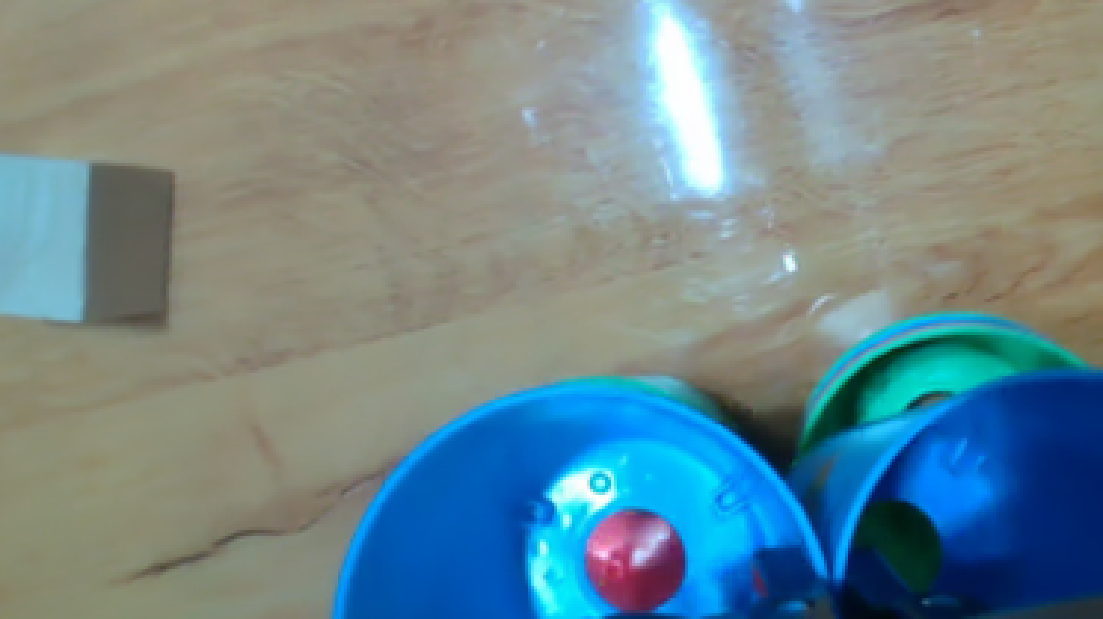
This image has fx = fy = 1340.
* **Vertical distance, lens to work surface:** 42.1 cm
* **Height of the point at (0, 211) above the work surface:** 5.3 cm
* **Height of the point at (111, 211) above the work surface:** 3.8 cm
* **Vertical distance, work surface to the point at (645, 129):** 0.0 cm
